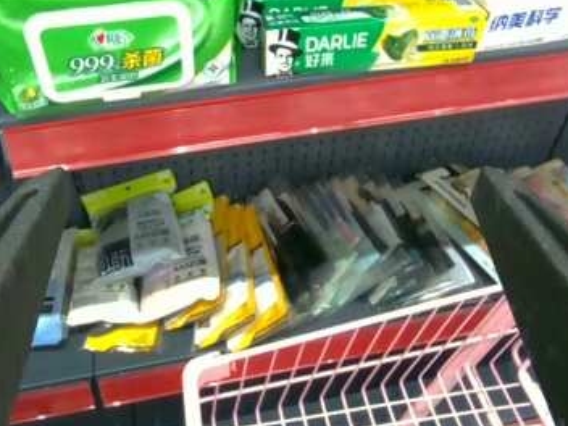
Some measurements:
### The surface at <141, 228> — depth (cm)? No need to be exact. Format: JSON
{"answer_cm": 77}

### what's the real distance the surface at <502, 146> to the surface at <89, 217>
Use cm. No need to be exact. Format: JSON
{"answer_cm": 75}

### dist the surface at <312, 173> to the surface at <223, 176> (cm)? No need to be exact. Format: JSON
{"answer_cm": 16}

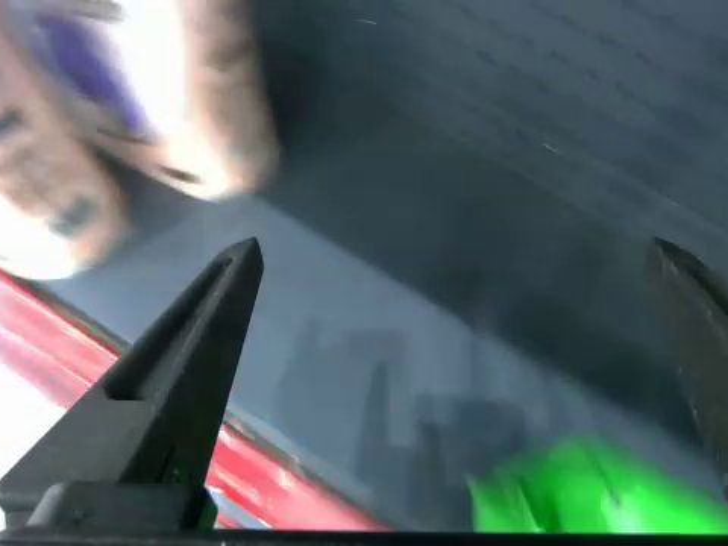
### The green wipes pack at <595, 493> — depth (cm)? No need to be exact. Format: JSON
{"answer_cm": 20}

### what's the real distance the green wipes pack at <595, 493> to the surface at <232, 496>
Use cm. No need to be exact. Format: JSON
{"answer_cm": 19}

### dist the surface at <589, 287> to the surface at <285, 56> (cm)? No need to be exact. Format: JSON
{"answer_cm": 33}

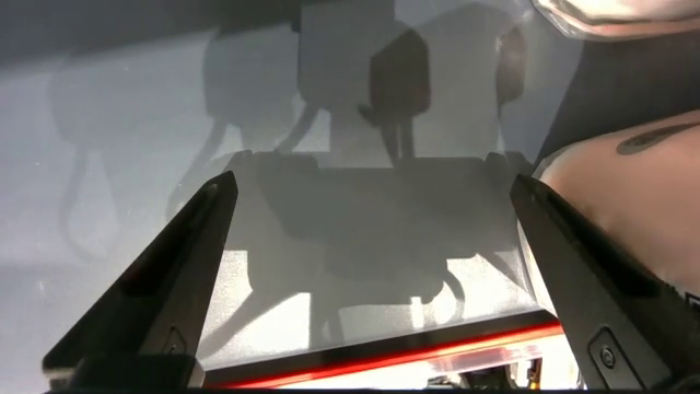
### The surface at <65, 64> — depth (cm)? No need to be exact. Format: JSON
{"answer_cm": 14}

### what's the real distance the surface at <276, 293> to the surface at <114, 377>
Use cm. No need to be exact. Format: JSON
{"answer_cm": 9}

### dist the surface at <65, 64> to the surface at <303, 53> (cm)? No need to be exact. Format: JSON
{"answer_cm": 9}

